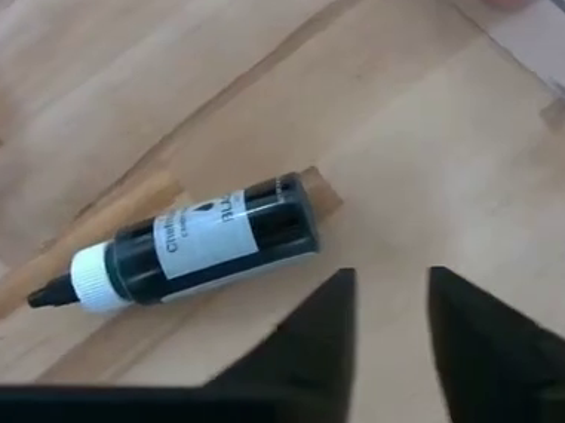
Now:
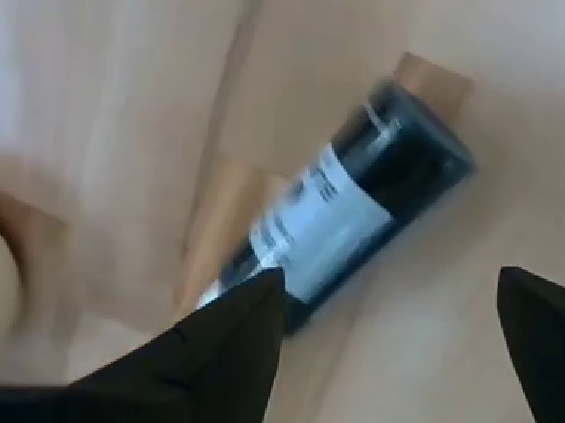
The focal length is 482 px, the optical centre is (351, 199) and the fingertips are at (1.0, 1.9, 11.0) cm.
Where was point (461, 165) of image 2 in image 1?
[313, 244]
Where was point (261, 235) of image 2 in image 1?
[165, 223]
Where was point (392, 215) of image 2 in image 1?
[259, 251]
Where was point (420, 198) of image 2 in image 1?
[280, 249]
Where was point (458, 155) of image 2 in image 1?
[314, 237]
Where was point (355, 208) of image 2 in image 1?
[238, 234]
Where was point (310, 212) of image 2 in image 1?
[208, 224]
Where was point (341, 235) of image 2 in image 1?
[221, 246]
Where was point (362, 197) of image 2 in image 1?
[247, 229]
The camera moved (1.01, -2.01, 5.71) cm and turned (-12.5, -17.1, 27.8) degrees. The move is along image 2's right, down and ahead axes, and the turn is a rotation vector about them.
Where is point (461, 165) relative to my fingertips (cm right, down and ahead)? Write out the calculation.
Match in image 1: (313, 244)
Lens distortion: small
Corrected for the turn = (313, 244) rotated by (12.5, 17.1, -27.8) degrees = (454, 119)
Parallax in y = 119 − 165 = -46 px
Pixels from centre = 119 − 199 = -80 px
Depth = (focal length × move down − pixels from centre × move ahead) / parallax = (482 × (-2.01) − (-80) × 5.71) / (-46) = (-968.82 − (-456.8)) / (-46) = -512.02 / (-46) = 11.1 cm
Right of the camera = (x − centre x) × depth / focal length = (461 − 351) × 11.1 / 482 = 2.5 cm
Down from the camera = (y − centre y) × depth / focal length = (165 − 199) × 11.1 / 482 = -0.8 cm
From the fingertips = (right, down, depth) − fingertips = (2.5, -0.8, 11.1) − (1.0, 1.9, 11.0) = (1.5, -2.7, 0.1) cm
Between the fingers? no
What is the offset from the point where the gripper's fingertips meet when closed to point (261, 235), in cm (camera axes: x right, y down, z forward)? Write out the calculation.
Match in image 1: (165, 223)
Lens distortion: small
Corrected for the turn = (165, 223) rotated by (12.5, 17.1, -27.8) degrees = (319, 168)
Parallax in y = 168 − 235 = -67 px
Pixels from centre = 168 − 199 = -31 px
Depth = (focal length × move down − pixels from centre × move ahead) / parallax = (482 × (-2.01) − (-31) × 5.71) / (-67) = (-968.82 − (-177.01)) / (-67) = -791.81 / (-67) = 11.8 cm
Right of the camera = (x − centre x) × depth / focal length = (261 − 351) × 11.8 / 482 = -2.2 cm
Down from the camera = (y − centre y) × depth / focal length = (235 − 199) × 11.8 / 482 = 0.9 cm
From the fingertips = (right, down, depth) − fingertips = (-2.2, 0.9, 11.8) − (1.0, 1.9, 11.0) = (-3.2, -1.0, 0.8) cm
Between the fingers? maybe
